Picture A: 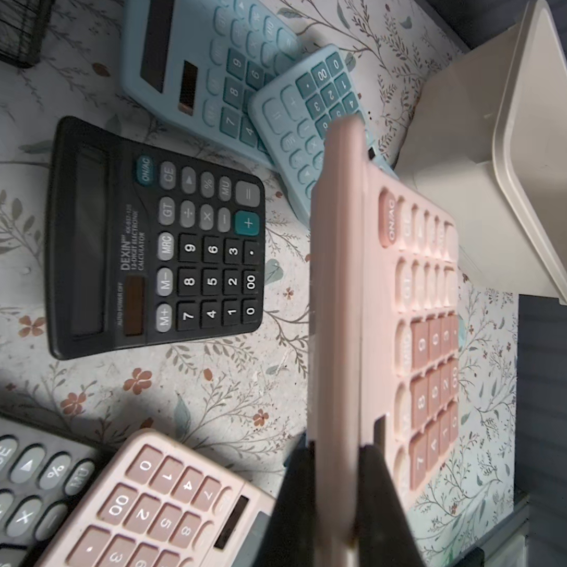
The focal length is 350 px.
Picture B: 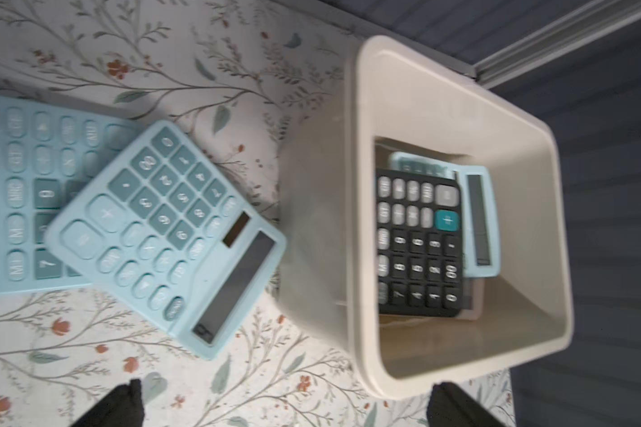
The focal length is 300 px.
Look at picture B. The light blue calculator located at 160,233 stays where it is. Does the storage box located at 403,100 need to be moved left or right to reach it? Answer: left
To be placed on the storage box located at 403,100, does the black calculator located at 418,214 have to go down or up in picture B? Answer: up
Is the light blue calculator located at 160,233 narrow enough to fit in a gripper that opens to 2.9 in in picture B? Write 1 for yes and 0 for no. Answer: 0
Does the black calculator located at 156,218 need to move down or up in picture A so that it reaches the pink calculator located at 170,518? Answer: down
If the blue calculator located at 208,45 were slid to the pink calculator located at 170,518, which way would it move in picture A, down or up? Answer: down
